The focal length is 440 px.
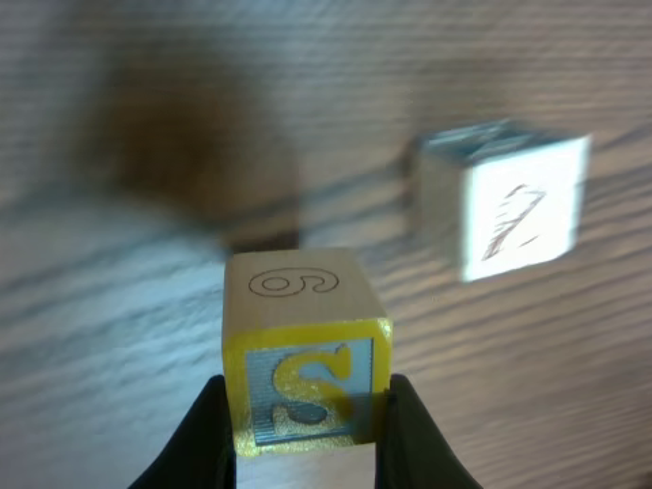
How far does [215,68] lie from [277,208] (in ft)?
0.130

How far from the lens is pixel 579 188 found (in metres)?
0.153

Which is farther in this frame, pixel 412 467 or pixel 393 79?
pixel 393 79

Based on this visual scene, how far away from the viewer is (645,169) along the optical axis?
0.519 ft

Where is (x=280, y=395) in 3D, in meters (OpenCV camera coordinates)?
(-0.008, 0.027, 0.078)

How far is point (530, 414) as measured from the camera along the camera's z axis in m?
0.194

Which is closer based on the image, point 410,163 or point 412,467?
point 412,467

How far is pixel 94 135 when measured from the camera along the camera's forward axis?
0.337 ft

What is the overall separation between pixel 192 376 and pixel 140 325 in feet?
0.081

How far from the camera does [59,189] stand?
0.105 metres

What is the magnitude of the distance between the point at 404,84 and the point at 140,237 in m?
0.082

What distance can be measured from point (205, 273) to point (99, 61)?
0.060m

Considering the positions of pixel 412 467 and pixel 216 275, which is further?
pixel 216 275

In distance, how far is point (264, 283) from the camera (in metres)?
0.088

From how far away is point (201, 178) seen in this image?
0.375ft

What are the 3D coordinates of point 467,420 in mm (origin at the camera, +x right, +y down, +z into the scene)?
(58, 72, 184)

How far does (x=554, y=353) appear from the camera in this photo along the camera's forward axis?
183 millimetres
